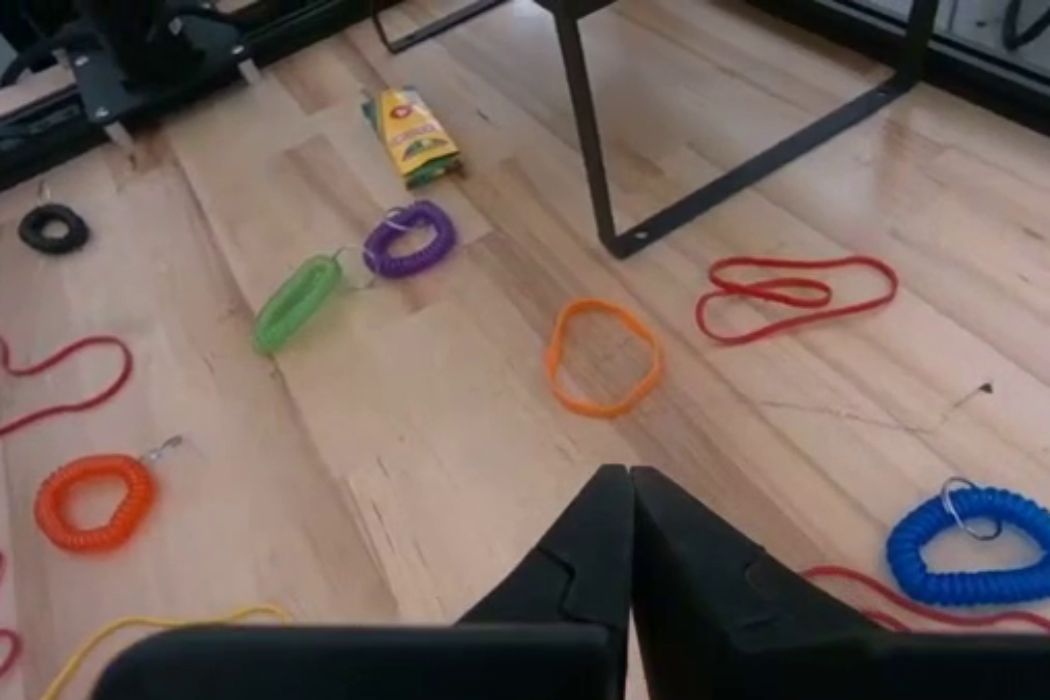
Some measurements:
Question: Estimate the distance from the camera to the green coil located at column 301, row 297.
Answer: 14.0 in.

Question: I'd like to know the width of the purple coil located at column 394, row 268.
Answer: 2.1 in.

Question: At what distance from the camera does the blue coil located at column 1032, row 582 appear?
Answer: 8.4 in.

